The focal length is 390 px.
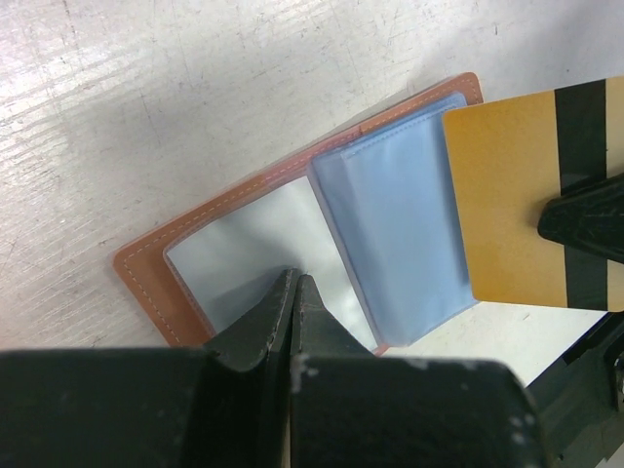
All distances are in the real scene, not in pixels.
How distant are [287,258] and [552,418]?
0.869ft

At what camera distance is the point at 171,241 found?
0.132 m

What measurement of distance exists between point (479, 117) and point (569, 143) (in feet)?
0.096

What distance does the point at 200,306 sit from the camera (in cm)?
14.2

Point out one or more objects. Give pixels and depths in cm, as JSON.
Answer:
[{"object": "gold credit card", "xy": [502, 209], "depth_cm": 14.1}]

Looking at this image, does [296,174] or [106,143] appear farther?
[296,174]

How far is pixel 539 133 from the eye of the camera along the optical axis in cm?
12.4

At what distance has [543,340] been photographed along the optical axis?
25.2cm

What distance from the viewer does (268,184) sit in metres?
0.143

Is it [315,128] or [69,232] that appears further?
[315,128]

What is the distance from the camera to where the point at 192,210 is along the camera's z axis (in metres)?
0.133

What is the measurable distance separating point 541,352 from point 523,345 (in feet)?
0.078

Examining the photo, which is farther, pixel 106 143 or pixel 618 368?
pixel 618 368

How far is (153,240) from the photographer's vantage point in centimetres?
13.0

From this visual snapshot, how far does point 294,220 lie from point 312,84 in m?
0.051

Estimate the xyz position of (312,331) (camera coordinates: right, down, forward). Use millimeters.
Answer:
(1, 21, 89)

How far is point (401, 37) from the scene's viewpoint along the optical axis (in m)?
0.152

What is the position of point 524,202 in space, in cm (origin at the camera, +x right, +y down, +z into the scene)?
(7.7, -1.3, 13.6)
